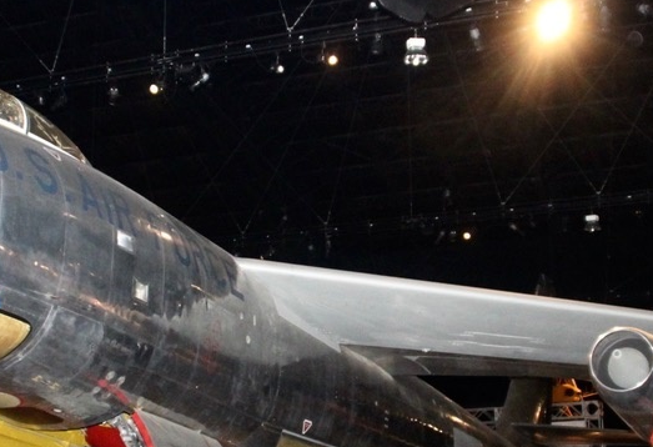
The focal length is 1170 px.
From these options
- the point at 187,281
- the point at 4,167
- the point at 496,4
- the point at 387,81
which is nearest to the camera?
the point at 4,167

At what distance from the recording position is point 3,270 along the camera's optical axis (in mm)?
7336

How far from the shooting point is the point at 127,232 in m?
8.47

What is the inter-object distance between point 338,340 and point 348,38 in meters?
6.92

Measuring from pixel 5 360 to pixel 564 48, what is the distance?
507 inches

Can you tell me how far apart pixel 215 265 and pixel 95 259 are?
1.72m

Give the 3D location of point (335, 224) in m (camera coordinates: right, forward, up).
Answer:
(0.17, 24.16, -0.02)

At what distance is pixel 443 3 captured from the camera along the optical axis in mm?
15597

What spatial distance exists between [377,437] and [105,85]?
9.21m

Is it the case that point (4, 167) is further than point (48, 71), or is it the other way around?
point (48, 71)

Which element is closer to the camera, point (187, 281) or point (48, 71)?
point (187, 281)

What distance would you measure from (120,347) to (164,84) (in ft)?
33.0

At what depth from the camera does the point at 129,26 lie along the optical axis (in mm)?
17743

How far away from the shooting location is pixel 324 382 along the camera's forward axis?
10702 mm

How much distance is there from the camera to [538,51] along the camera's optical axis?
1885 centimetres

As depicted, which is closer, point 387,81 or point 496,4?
point 496,4

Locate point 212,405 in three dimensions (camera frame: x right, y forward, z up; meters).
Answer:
(-0.91, 9.34, -1.46)

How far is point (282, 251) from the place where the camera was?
24.8m

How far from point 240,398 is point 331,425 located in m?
1.49

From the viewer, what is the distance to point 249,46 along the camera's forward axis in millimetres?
17520

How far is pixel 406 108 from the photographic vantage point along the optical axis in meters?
21.0

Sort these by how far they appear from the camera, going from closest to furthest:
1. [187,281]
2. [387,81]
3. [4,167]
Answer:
[4,167] < [187,281] < [387,81]

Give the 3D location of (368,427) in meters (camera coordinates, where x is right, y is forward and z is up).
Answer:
(0.41, 11.44, -2.00)
